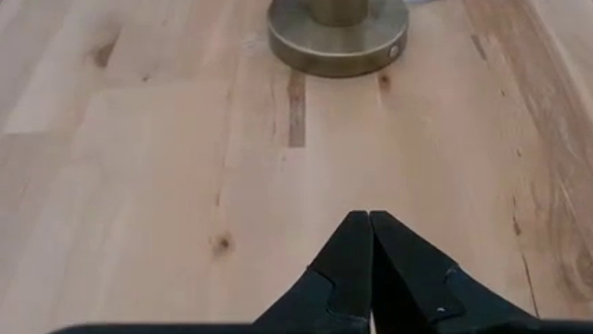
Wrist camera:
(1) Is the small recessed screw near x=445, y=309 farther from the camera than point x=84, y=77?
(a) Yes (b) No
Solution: b
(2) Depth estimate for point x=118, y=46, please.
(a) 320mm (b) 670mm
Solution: a
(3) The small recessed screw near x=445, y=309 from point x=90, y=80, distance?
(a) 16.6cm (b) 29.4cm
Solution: b
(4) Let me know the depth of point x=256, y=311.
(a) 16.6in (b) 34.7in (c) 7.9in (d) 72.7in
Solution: c
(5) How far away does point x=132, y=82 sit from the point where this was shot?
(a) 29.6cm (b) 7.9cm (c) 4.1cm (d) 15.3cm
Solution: a
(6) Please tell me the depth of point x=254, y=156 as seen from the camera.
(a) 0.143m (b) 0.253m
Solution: b
